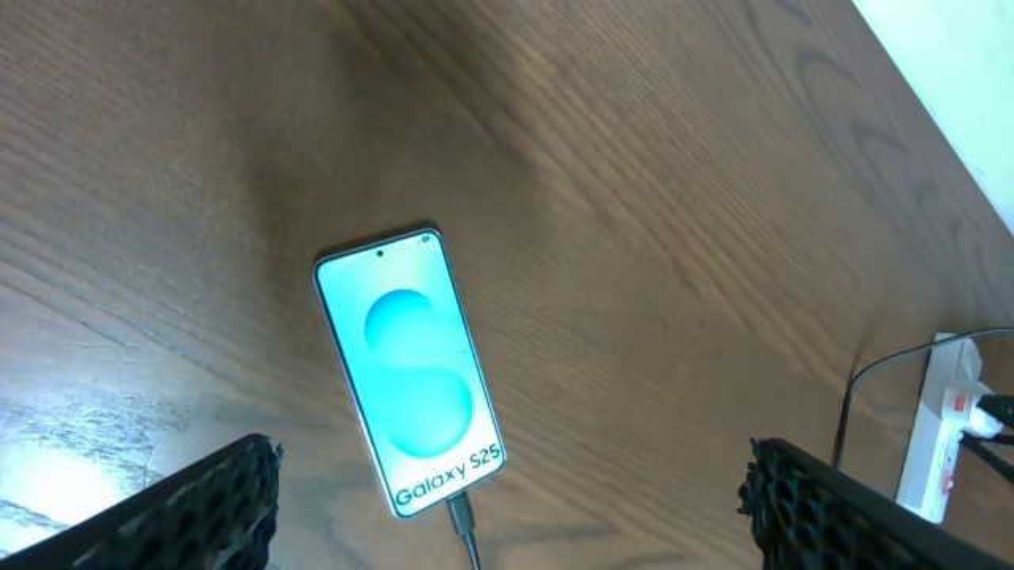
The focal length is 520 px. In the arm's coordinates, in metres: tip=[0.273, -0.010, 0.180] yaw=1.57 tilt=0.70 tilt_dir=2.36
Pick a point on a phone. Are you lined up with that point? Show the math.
Phone: pixel (385, 282)
Spot straight below the gripper: (317, 357)
Offset right in the picture: about 0.032 m
Offset up in the picture: about 0.038 m
Picture right, in the arm's axes = (cos(yaw), sin(yaw)) = (cos(1.57), sin(1.57)) = (0.001, 1.000)
Picture up, in the arm's axes = (-sin(yaw), cos(yaw)) = (-1.000, 0.001)
Move = offset right * picture right + offset up * picture up = 0.032 * (0.001, 1.000) + 0.038 * (-1.000, 0.001) = (-0.038, 0.032) m
Target = tip + move = (0.273, -0.010) + (-0.038, 0.032) = (0.235, 0.022) m
Distance to move = sqrt((-0.038)^2 + 0.032^2) = 0.050 m
Lined up (within 0.02 m)? 0.050 >= 0.02, so no
